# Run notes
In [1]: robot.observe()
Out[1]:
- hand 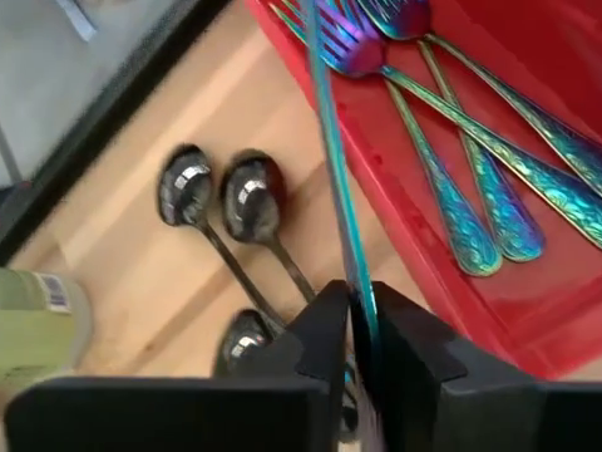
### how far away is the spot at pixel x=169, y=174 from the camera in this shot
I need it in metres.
About 0.255 metres.

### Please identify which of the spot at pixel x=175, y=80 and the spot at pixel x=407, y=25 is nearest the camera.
The spot at pixel x=407, y=25.

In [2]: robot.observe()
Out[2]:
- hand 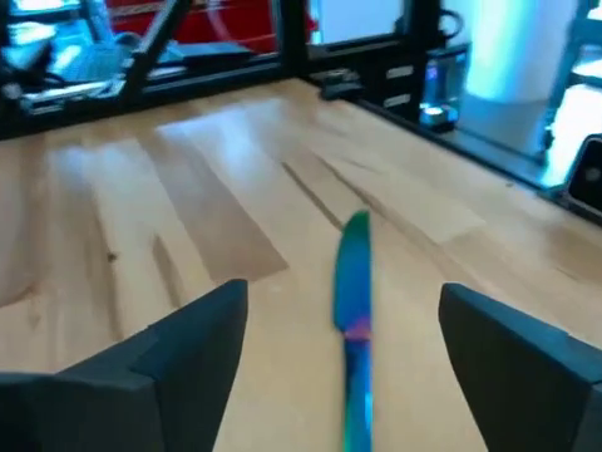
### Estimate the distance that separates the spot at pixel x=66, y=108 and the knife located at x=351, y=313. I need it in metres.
About 0.447 metres.

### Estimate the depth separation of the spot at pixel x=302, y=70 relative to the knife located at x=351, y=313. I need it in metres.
About 0.350 metres.

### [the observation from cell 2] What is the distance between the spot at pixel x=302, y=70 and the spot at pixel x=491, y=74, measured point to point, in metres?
About 1.976 metres.

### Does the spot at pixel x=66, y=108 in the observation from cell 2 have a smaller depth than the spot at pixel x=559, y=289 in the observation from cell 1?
No.

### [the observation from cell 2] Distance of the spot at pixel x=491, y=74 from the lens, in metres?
About 2.153 metres.

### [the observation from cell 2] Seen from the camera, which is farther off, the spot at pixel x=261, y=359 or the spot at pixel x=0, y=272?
The spot at pixel x=0, y=272.

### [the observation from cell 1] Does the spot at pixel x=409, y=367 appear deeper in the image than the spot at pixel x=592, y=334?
No.

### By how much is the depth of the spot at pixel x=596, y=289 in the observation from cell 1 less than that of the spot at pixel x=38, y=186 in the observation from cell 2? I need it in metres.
0.225 metres.

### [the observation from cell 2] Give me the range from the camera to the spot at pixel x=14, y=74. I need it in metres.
About 0.446 metres.

